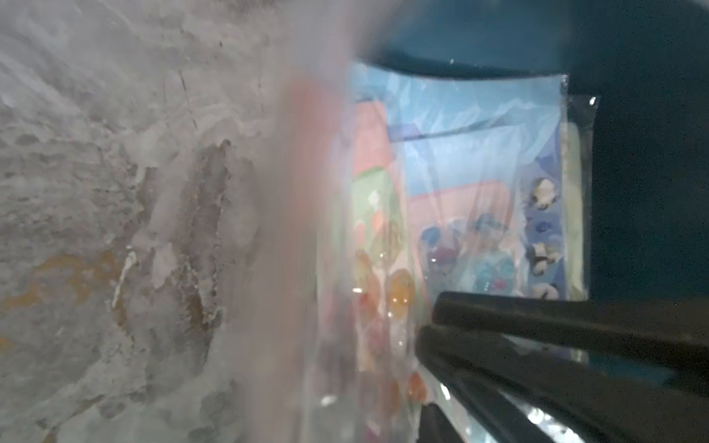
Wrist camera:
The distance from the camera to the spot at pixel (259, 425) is 4 inches.
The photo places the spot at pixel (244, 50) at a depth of 4 inches.
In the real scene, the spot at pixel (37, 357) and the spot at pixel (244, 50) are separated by 4 inches, point to point.
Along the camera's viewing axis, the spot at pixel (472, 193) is 5 inches out.
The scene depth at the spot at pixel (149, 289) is 4 inches.
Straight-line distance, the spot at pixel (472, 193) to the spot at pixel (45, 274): 5 inches.
